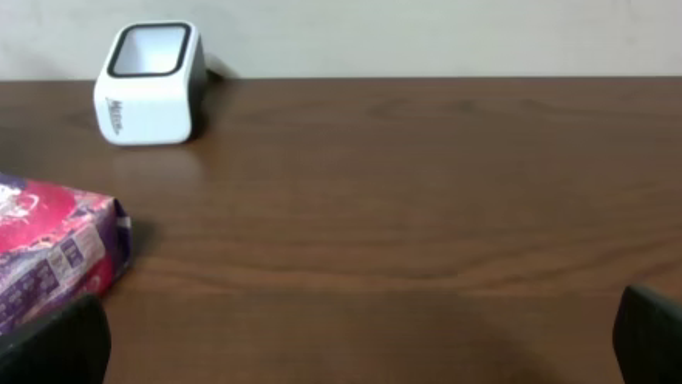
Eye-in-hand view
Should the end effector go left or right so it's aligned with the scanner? left
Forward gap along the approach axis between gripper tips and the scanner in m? about 0.367 m
